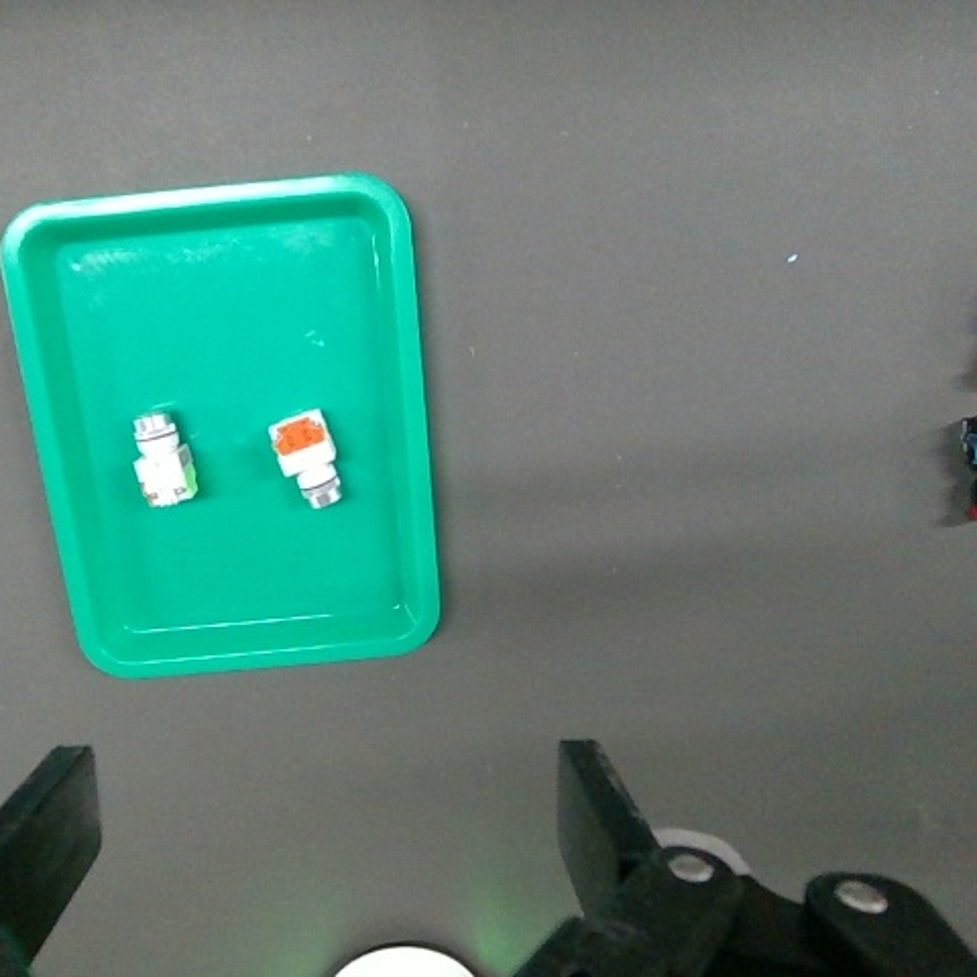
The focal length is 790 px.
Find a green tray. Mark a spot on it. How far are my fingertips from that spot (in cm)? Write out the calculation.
Where the fingertips would meet: at (331, 795), depth ~ 16.4 cm
Green tray: at (245, 306), depth ~ 53.6 cm
Ahead = object depth - fingertip depth = 53.6 - 16.4 = 37.2 cm
Right of the fingertips ~ -8.2 cm
Down from the fingertips ~ -19.2 cm
Straight-line distance = sqrt(ahead**2 + right**2 + down**2) = sqrt(37.2**2 + (-8.2)**2 + (-19.2)**2) = 42.7 cm
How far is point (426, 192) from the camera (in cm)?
52.0
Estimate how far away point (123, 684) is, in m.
0.61
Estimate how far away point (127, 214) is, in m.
0.50
